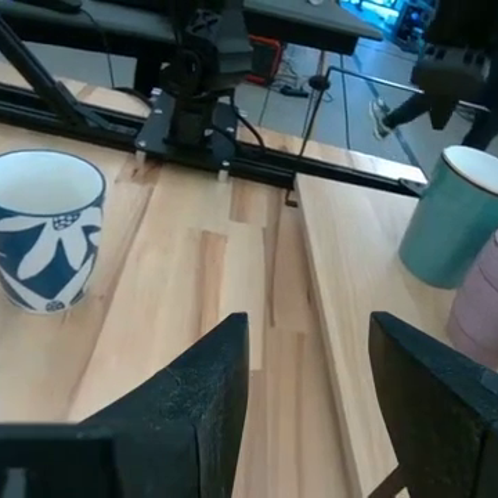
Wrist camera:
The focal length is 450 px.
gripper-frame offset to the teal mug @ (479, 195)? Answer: The gripper should go 0.167 m to the right, 0.035 m down and 0.282 m forward.
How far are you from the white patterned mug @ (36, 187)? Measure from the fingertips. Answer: That's about 0.313 m.
